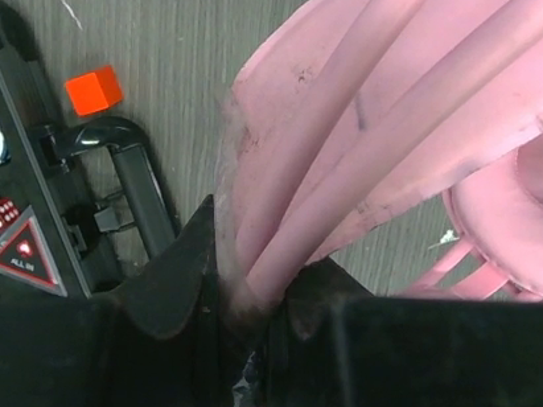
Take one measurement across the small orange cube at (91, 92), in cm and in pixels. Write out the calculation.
True span ≈ 3.5 cm
Opposite edges: (70, 101), (120, 82)
Span in the image = √((120 - 70)² + (101 - 82)²) = 53 px
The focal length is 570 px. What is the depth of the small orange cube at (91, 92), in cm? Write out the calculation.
Distance = focal length × true span / span in the image = 570 × 3.5 / 53 = 37.6 cm
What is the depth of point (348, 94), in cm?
8.6
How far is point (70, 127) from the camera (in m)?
0.375
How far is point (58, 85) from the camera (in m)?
0.406
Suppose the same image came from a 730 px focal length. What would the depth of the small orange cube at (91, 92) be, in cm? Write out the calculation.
Distance = focal length × true span / span in the image = 730 × 3.5 / 53 = 48.2 cm
